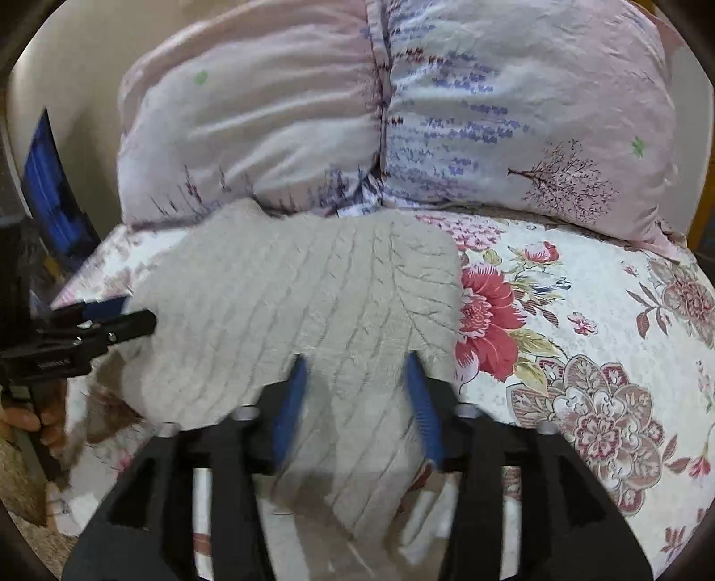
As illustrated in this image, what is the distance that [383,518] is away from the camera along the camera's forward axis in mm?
75

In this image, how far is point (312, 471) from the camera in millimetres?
89

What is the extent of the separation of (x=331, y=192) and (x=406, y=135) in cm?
10.7

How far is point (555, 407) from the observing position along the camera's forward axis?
0.401 feet

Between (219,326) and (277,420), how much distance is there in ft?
0.286

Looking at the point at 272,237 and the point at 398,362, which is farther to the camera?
the point at 272,237

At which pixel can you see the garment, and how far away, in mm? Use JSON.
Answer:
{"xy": [291, 291], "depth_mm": 154}

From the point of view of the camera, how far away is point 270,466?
0.060 metres

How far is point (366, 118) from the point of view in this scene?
0.269 meters

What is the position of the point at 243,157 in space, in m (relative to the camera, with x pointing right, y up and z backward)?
(-0.135, 0.159, -0.278)

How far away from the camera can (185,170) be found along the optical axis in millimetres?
289

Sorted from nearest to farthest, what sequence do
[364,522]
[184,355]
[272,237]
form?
[364,522]
[184,355]
[272,237]

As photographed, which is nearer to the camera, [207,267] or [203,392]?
[203,392]

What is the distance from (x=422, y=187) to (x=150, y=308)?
0.284m

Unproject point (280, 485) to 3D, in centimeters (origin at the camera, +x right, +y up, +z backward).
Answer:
(-3.0, -7.7, -8.7)

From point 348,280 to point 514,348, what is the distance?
0.389ft

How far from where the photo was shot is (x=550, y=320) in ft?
0.555

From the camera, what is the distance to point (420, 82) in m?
0.220
